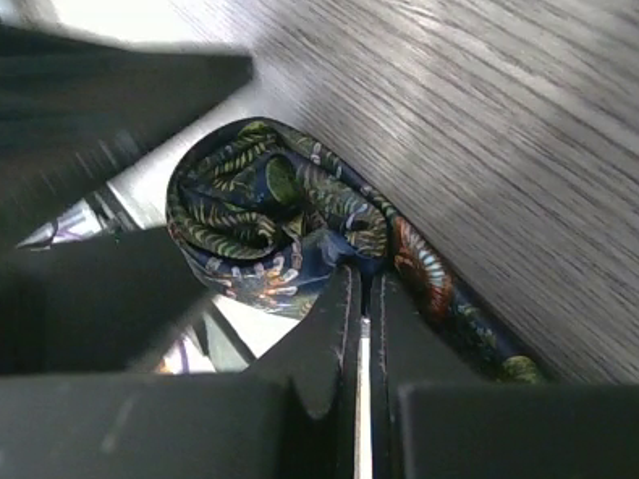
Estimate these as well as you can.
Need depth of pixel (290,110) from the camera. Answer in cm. 15.9 centimeters
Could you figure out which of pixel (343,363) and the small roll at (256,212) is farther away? the small roll at (256,212)
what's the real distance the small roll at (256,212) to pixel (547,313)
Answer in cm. 7.0 centimeters
